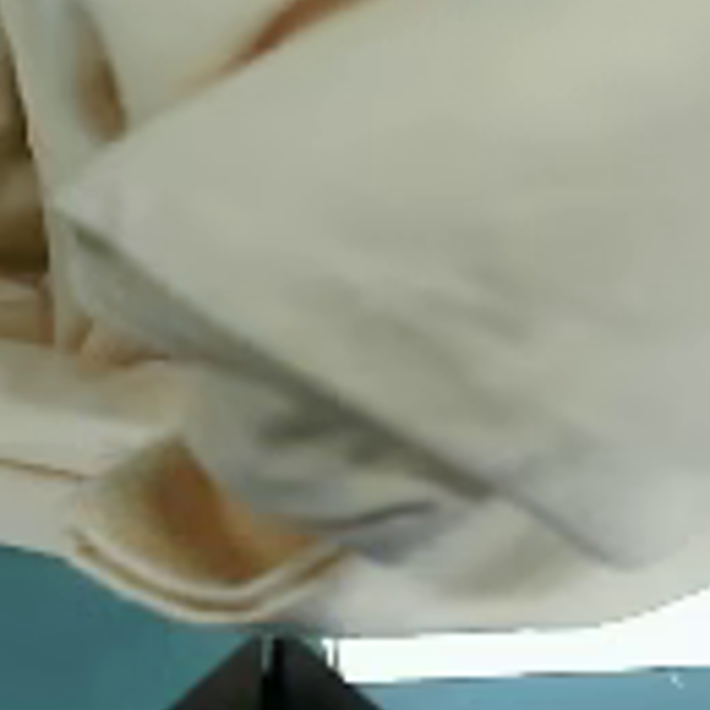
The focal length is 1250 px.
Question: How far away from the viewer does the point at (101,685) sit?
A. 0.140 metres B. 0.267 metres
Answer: B.

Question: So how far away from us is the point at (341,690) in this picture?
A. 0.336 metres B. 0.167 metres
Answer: B.

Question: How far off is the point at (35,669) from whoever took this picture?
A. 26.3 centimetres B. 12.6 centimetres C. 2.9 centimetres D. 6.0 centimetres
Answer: A.

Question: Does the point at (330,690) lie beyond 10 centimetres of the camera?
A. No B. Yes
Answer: B.

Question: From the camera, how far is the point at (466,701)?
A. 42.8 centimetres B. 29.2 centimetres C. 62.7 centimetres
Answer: B.

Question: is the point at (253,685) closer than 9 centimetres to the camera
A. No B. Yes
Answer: A.

